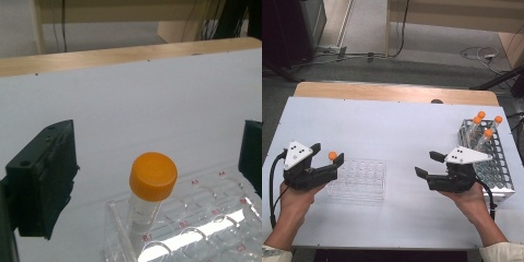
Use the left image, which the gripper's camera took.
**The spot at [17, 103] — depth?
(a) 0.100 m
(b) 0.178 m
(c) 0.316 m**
c

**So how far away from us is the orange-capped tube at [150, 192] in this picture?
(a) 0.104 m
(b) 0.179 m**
a

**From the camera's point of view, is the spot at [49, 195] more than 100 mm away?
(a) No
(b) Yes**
a

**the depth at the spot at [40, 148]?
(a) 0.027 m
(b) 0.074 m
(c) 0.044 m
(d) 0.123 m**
b

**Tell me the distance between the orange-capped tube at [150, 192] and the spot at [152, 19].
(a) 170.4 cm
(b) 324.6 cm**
a

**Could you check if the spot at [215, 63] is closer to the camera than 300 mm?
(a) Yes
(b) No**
b

